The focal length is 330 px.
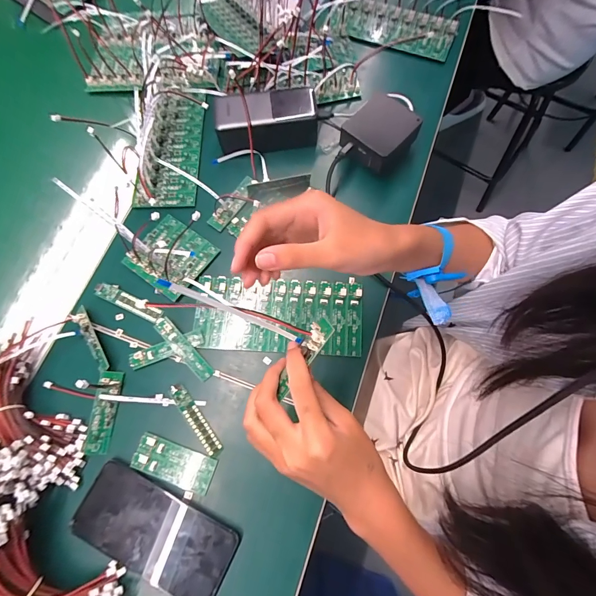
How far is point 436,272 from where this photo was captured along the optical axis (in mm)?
311

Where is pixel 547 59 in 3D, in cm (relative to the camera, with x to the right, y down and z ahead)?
(52.9, -50.5, 70.9)

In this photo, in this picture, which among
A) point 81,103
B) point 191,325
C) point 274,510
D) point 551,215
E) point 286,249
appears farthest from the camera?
point 81,103

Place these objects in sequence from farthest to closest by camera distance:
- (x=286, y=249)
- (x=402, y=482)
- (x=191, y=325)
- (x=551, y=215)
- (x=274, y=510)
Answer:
(x=402, y=482) → (x=191, y=325) → (x=274, y=510) → (x=551, y=215) → (x=286, y=249)

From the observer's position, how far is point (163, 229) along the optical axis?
0.421m

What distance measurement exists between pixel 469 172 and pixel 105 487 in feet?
4.057

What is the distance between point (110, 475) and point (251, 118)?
42.5 cm

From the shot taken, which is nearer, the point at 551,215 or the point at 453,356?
the point at 551,215

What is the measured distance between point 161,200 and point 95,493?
337 millimetres

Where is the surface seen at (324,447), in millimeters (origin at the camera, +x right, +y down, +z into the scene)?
(17, 100, 222)

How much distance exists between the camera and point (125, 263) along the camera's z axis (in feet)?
1.330

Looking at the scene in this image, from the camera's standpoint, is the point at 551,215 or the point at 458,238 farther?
the point at 458,238

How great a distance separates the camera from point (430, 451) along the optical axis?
0.422m

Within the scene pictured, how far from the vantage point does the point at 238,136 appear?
1.402 feet

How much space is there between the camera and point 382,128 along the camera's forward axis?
40.3 centimetres

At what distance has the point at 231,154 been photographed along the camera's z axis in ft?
1.467

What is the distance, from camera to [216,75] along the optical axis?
46.8 cm

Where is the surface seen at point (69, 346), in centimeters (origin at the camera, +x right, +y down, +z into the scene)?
(-26.3, 5.6, 38.4)

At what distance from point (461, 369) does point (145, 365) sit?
0.404 meters

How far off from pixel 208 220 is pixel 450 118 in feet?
3.334

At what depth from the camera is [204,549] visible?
31.6 centimetres

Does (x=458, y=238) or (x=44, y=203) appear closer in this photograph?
(x=458, y=238)

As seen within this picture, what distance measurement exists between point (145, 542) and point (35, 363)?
0.231 meters
